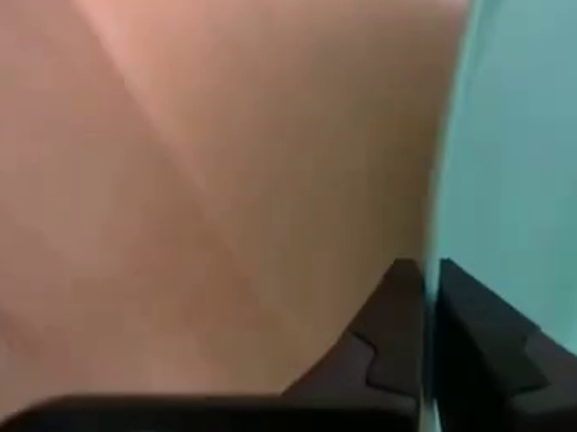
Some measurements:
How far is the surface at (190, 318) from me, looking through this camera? 13.5 cm from the camera.
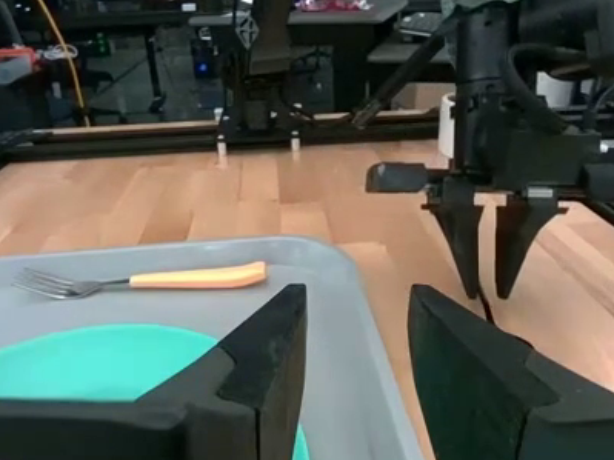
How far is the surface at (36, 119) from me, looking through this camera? 208.2 cm from the camera.
